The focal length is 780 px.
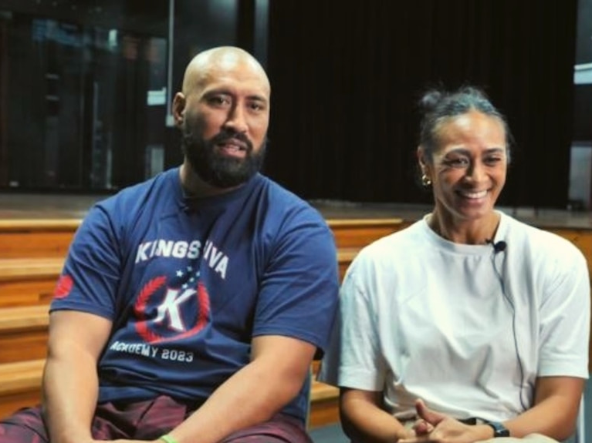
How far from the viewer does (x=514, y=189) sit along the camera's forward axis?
19.0ft

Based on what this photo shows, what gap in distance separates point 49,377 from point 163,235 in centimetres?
31

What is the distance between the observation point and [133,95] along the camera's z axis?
6.18 m

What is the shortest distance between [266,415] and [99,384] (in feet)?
1.02

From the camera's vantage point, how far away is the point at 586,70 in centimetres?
559

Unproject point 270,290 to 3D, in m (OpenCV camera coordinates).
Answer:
(-0.04, 0.12, 1.34)

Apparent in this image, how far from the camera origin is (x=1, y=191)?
5555mm

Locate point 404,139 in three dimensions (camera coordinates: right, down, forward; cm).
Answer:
(83, -63, 597)

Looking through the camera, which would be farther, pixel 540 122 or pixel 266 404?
pixel 540 122

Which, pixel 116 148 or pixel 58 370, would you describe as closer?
pixel 58 370

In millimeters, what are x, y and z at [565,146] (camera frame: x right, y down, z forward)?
(1992, -554, 5788)

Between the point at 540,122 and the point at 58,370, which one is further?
the point at 540,122

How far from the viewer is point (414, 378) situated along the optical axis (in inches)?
52.0

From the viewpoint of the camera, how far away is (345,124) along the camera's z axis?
6.11 metres

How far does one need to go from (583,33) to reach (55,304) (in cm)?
513

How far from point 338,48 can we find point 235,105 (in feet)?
15.8

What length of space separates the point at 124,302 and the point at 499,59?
194 inches

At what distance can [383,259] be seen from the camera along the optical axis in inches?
54.4

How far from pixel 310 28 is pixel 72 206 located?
271 cm

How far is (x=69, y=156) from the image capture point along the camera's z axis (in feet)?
19.8

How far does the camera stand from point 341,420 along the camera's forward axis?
1.36 metres
